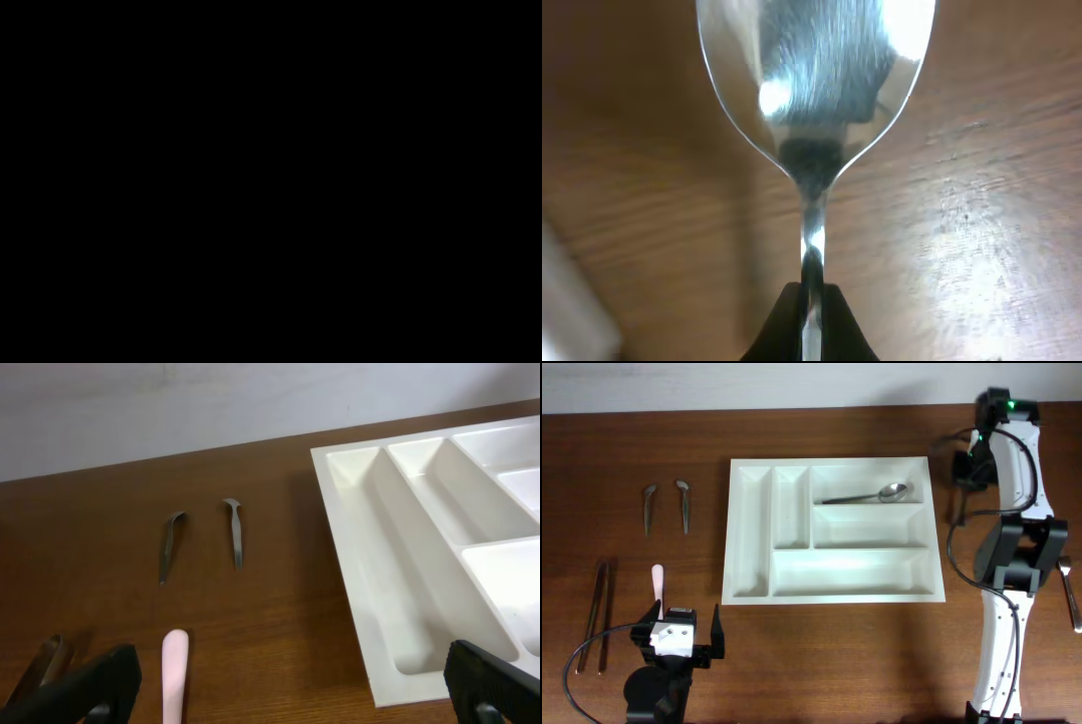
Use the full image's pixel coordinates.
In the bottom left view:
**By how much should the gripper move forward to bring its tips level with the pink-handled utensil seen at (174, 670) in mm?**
114

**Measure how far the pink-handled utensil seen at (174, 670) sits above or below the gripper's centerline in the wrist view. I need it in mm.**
129 down

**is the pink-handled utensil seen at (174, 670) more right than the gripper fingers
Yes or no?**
No.

